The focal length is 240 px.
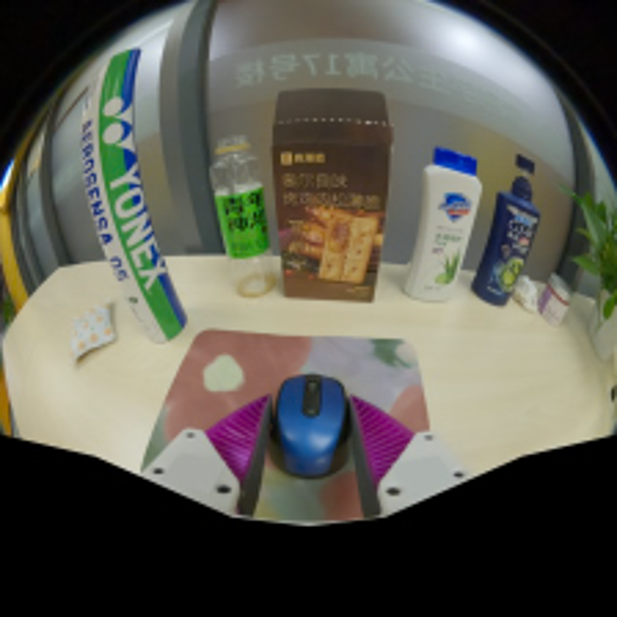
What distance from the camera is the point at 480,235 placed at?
404 mm

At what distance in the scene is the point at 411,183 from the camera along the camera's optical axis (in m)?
0.38

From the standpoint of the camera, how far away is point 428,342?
25.3 centimetres

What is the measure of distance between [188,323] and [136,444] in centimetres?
17.7

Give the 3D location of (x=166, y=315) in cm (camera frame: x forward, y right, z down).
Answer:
(25.3, -17.0, 0.9)

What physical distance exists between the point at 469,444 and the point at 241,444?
198 mm

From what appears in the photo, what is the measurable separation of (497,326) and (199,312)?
16.53 inches

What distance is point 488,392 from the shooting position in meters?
0.19

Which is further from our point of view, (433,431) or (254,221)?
(254,221)

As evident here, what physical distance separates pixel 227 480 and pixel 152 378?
217 millimetres

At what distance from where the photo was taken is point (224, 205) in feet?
0.80

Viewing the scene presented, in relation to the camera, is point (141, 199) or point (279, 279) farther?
point (279, 279)

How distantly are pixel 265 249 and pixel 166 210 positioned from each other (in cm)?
39.3

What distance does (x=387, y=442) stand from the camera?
0.10 metres

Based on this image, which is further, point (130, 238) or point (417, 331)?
point (417, 331)

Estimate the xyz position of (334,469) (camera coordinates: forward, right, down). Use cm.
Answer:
(13.8, 1.8, 11.2)

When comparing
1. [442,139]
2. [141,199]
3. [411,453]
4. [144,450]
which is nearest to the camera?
[411,453]

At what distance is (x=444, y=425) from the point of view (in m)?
0.18

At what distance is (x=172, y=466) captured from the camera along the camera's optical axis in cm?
6.7

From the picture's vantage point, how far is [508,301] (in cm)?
29.8

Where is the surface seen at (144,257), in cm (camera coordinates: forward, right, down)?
(20.5, -17.2, -5.2)

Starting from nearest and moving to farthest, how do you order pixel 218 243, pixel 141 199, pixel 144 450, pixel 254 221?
pixel 144 450 < pixel 141 199 < pixel 254 221 < pixel 218 243

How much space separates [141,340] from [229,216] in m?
0.20
